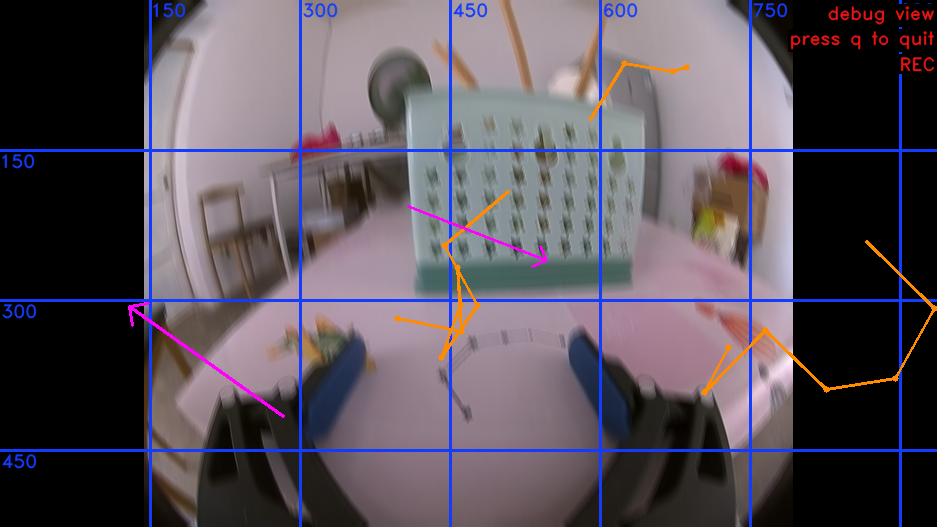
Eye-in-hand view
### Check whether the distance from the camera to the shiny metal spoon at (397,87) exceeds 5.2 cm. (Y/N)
Y.

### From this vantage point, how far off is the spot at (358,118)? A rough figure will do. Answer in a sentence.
The distance between the lens and the spot at (358,118) is 195 cm.

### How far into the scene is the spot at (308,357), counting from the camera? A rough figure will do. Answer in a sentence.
Along the camera's viewing axis, the spot at (308,357) is 11 cm out.

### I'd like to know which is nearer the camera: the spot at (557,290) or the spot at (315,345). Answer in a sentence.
Of the spot at (557,290) and the spot at (315,345), nearest the camera position is the spot at (315,345).

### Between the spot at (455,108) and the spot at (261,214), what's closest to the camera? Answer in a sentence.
In the comparison between the spot at (455,108) and the spot at (261,214), the closer to the camera is the spot at (455,108).

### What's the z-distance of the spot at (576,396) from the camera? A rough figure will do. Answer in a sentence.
The camera is separated from the spot at (576,396) by 9 cm.

